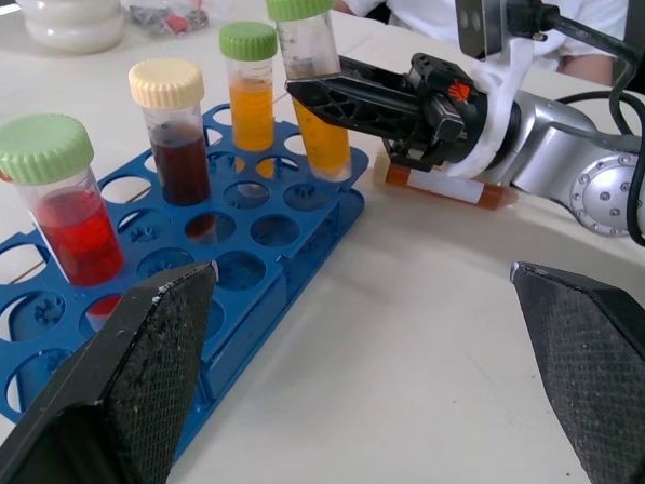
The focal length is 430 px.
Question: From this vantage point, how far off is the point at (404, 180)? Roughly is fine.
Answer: around 0.34 m

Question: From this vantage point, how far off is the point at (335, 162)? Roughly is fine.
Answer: around 0.27 m

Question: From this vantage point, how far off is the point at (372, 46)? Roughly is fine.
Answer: around 0.57 m

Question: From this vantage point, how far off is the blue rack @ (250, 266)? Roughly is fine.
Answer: around 0.23 m

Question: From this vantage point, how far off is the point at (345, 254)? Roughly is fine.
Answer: around 0.29 m

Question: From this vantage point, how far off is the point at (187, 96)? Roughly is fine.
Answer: around 0.21 m

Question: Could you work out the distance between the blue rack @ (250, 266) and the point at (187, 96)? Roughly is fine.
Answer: around 0.09 m

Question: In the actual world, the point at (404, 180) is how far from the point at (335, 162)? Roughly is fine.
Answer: around 0.09 m

